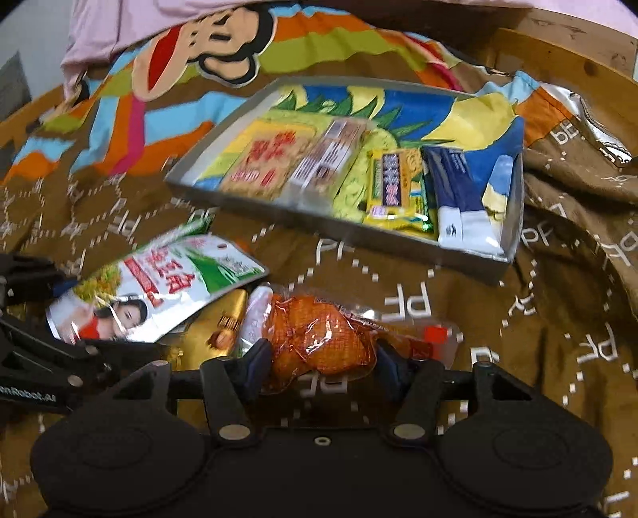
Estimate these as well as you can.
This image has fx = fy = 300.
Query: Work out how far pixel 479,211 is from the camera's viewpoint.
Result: Approx. 19.0 centimetres
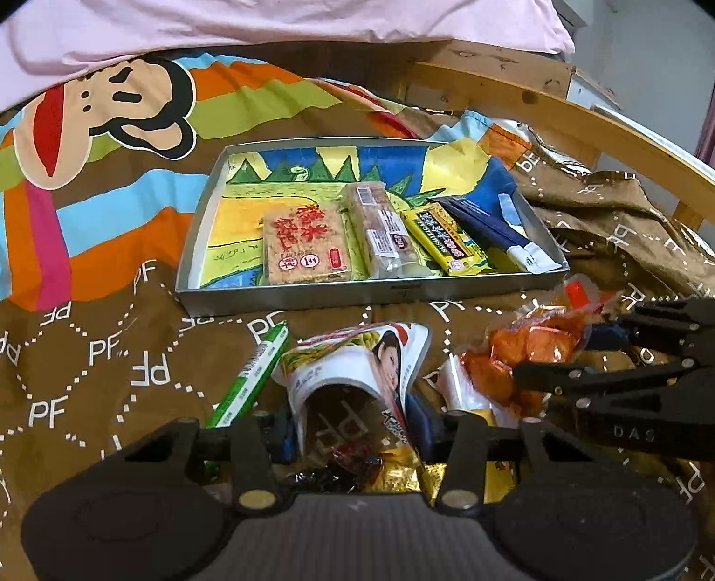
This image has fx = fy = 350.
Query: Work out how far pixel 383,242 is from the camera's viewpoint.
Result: Approx. 29.3 centimetres
